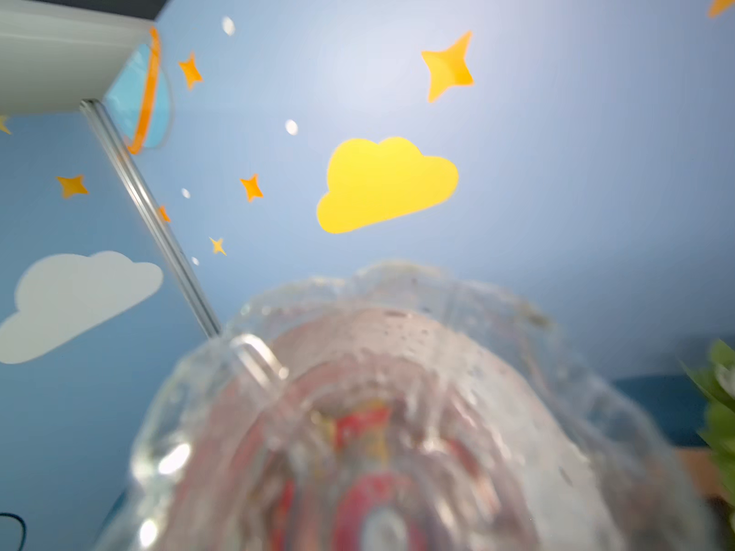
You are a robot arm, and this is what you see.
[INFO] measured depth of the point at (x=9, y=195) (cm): 56.6
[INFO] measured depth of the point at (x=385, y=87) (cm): 40.0
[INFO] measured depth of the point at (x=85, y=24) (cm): 45.5
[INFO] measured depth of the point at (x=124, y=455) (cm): 66.5
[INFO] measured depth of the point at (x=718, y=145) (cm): 30.6
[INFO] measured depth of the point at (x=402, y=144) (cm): 42.7
